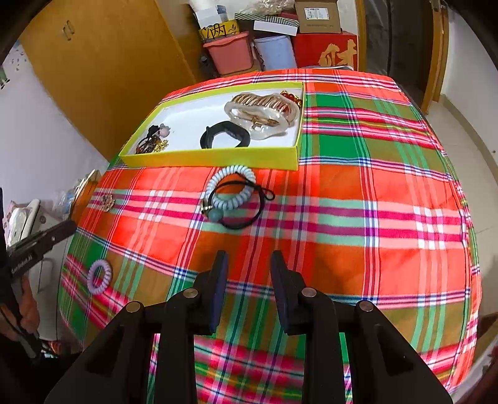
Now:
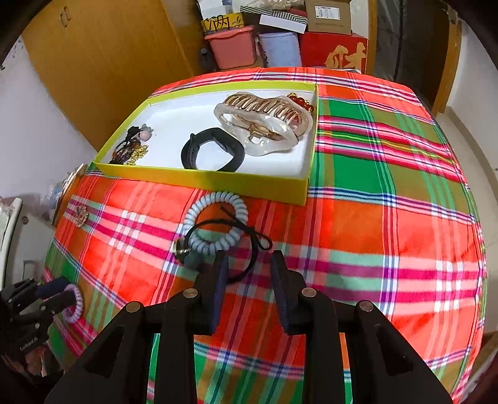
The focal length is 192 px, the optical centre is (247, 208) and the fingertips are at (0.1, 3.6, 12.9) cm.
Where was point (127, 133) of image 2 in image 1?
[148, 131]
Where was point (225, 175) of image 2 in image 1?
[237, 151]
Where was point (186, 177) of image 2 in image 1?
[205, 157]
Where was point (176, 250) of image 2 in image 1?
[202, 208]
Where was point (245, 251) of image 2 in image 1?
[255, 204]
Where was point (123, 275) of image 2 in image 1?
[153, 239]
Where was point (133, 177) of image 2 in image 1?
[157, 165]
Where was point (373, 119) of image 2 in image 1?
[352, 106]
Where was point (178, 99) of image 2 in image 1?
[189, 102]
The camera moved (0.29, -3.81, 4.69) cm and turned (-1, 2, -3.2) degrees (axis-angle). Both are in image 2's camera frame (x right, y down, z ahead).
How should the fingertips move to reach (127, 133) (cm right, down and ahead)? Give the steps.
In image 1: (148, 131)
Lens distortion: too large to triangulate
Depth by eye ~ 22.9 cm
Right of the camera ~ -17.9 cm
Down from the camera ~ -11.1 cm
Offset = (right, down, depth) - fingertips = (-17.9, -11.1, 22.9) - (0.1, 3.6, 12.9) = (-18.0, -14.7, 10.0) cm
Between the fingers? no
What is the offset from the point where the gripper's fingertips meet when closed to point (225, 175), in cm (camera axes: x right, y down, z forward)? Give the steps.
In image 1: (237, 151)
Lens distortion: too large to triangulate
Depth by eye ~ 13.8 cm
Right of the camera = (x - centre x) * depth / focal length = (225 - 247) * 13.8 / 192 = -1.6 cm
Down from the camera = (y - centre y) * depth / focal length = (175 - 208) * 13.8 / 192 = -2.4 cm
Offset = (right, down, depth) - fingertips = (-1.6, -2.4, 13.8) - (0.1, 3.6, 12.9) = (-1.7, -6.0, 0.9) cm
Between the fingers? no
